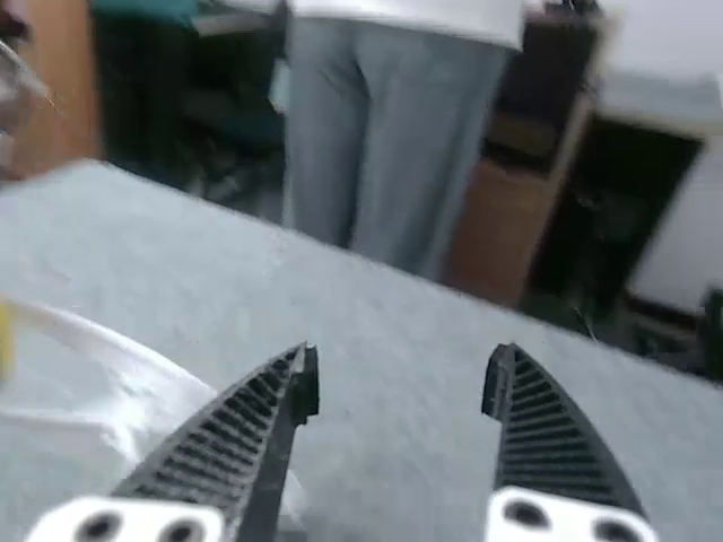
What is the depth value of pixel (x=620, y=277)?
156.0 centimetres
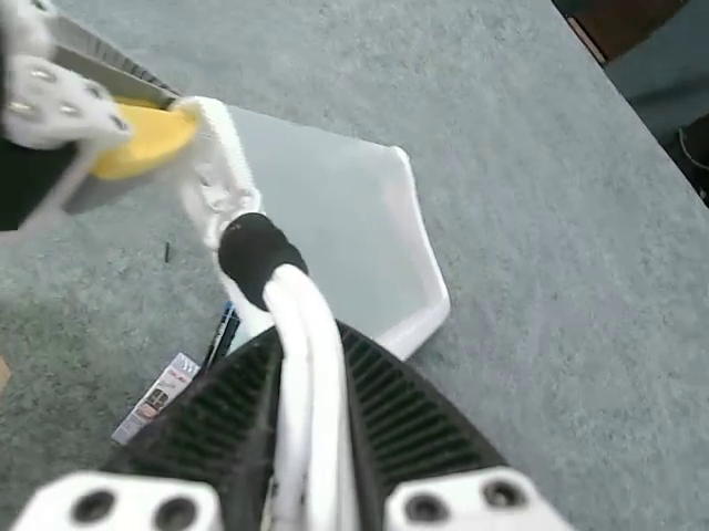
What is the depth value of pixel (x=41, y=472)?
28.0 centimetres
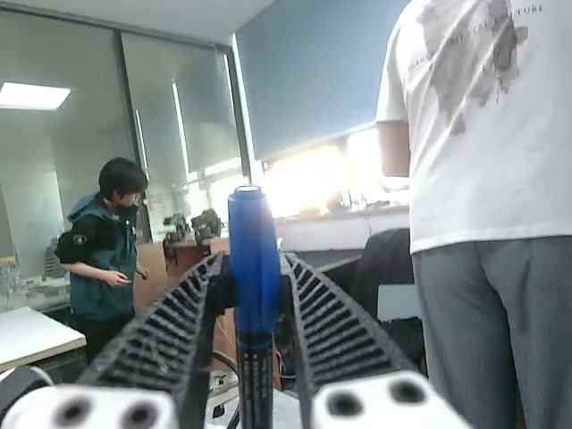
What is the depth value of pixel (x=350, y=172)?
239.4 centimetres
